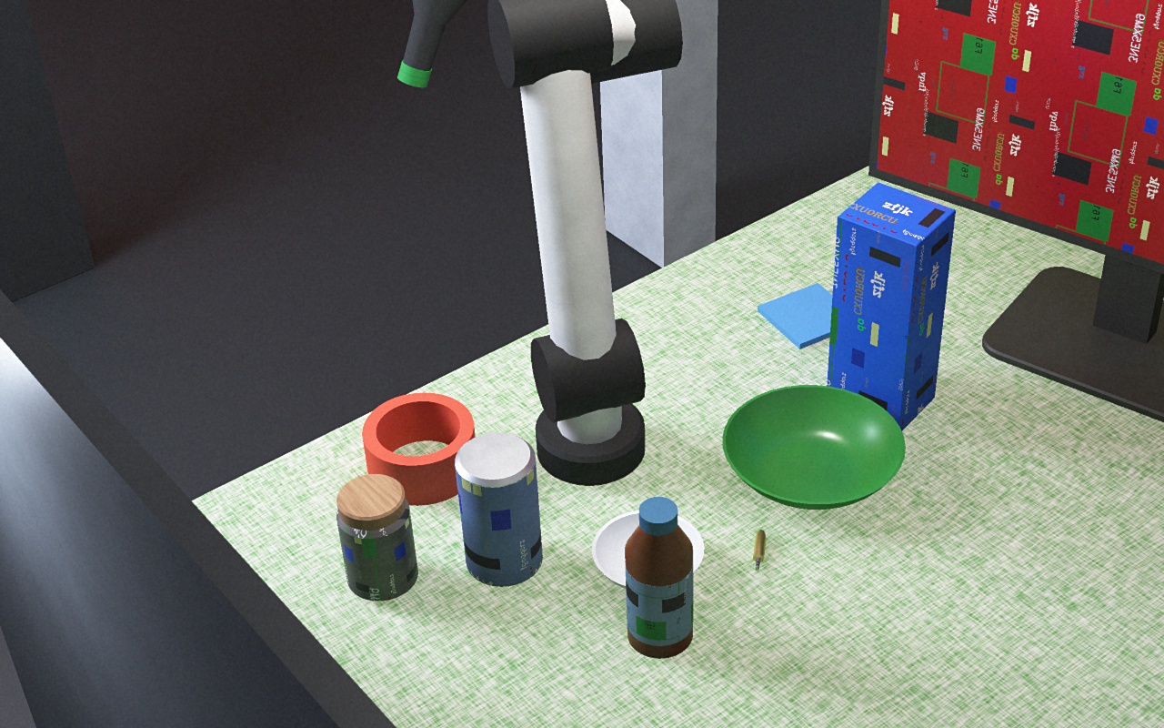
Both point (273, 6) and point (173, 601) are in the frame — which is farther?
point (273, 6)

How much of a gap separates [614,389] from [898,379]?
0.858 ft

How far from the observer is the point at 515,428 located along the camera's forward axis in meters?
1.64

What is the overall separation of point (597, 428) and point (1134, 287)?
1.762 feet

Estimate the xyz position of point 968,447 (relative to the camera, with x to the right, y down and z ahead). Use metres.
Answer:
(0.352, 0.076, 1.593)

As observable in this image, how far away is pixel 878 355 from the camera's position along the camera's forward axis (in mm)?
1571

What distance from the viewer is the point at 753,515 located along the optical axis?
5.030ft

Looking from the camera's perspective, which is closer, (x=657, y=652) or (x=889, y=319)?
(x=657, y=652)

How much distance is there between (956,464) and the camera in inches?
62.00

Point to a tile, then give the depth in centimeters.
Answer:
[801, 315], 174.7 centimeters

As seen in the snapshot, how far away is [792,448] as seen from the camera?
5.232 ft

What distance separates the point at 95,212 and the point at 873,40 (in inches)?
63.71

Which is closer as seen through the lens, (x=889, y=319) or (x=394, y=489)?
(x=394, y=489)

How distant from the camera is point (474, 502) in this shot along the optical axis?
1.42 meters

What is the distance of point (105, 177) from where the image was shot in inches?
131.62

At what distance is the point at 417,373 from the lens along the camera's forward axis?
2834 millimetres

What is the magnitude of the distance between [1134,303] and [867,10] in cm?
220.9

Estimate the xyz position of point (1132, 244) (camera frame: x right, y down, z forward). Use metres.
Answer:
(0.512, -0.111, 1.622)
